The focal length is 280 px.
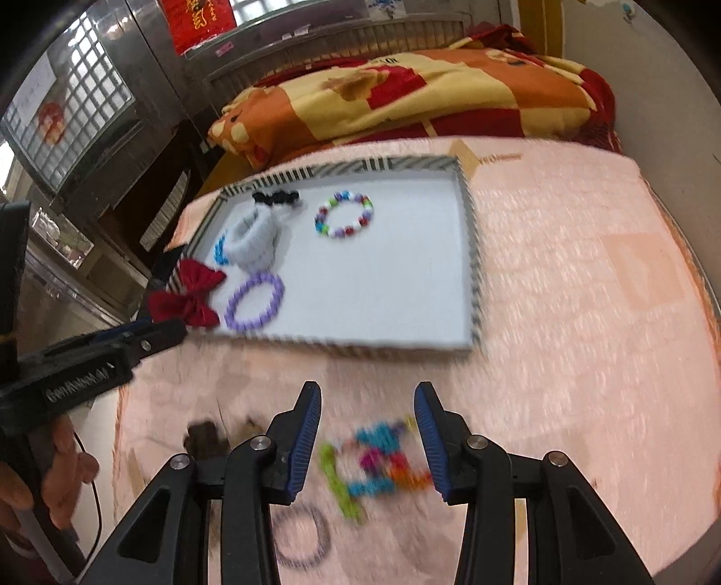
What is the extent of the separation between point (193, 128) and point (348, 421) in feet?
2.58

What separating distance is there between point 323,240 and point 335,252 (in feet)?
0.08

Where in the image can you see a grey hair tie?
(299, 535)

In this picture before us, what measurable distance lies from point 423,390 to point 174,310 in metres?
0.27

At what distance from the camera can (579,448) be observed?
0.15 meters

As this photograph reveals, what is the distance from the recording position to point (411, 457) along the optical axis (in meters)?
0.18

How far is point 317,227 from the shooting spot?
11.38 inches

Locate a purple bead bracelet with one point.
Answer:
[254,300]

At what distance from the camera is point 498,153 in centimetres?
28.6

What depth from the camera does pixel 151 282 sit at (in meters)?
0.33

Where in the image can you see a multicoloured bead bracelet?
[344,213]

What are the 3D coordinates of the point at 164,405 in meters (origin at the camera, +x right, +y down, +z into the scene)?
(-0.222, 0.097, 0.241)

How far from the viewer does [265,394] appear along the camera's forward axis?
0.732ft

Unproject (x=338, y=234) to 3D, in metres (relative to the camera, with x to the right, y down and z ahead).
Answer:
(-0.026, -0.088, 0.279)

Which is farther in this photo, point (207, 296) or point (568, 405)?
point (207, 296)

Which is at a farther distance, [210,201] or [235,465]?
[210,201]

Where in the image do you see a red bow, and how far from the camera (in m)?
(187,295), 0.263 m

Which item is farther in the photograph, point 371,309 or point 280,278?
point 280,278

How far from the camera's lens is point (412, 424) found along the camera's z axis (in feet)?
0.62

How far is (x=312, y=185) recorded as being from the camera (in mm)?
329

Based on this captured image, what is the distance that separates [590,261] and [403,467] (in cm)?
26.6

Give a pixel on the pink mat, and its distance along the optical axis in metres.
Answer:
[586, 315], 0.191 metres
